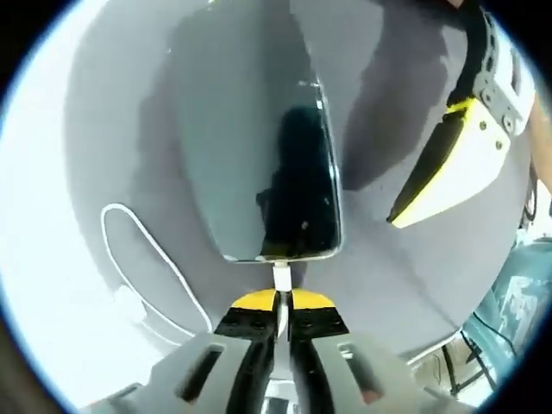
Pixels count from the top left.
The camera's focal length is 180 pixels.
For this image, is the point at (317, 252) less than 20 centimetres away from the camera? Return JSON. Answer: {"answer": true}
From this vantage point, how far off is the point at (208, 342) (centimetres)? Return JSON. Answer: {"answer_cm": 4.9}
Camera distance of the point at (352, 172) (centimetres)? Return JSON. Answer: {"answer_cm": 8.3}
Please report the distance between the lens and the point at (316, 74). Measure in centimetres. Return JSON. Answer: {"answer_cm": 6.8}
